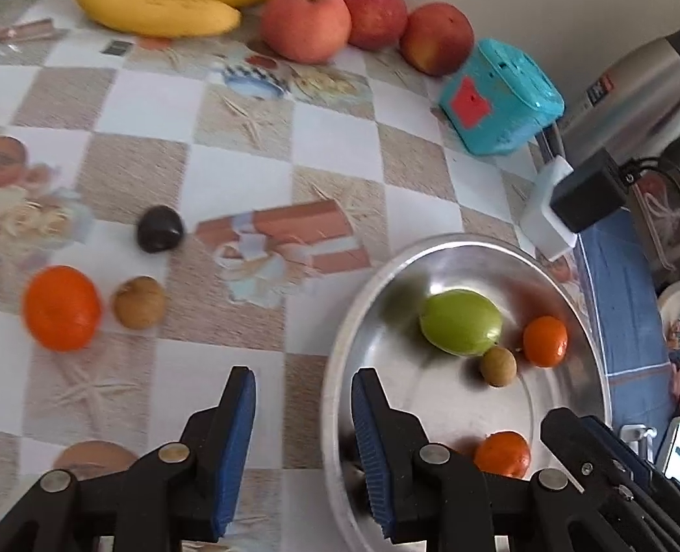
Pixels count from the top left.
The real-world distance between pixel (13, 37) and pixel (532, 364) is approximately 0.491 meters.
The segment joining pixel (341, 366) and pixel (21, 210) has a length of 0.198 meters.
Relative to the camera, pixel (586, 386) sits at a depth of 0.259 meters.
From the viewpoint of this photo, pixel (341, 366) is 0.180 meters away.
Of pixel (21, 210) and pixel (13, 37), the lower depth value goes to pixel (21, 210).
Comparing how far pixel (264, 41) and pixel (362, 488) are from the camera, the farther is pixel (264, 41).
